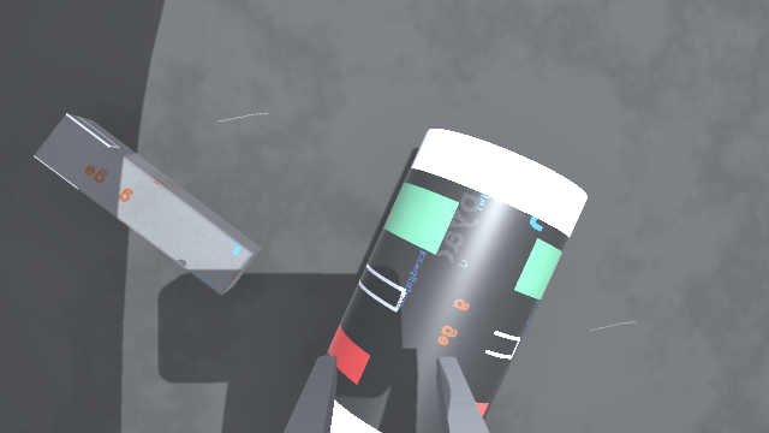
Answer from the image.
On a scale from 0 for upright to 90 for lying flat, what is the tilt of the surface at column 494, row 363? 54°
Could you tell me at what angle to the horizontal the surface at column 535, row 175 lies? 6°
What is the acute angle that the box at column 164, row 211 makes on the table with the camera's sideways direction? 38°
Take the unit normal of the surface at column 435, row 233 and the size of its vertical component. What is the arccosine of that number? 33°
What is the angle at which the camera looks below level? 86°
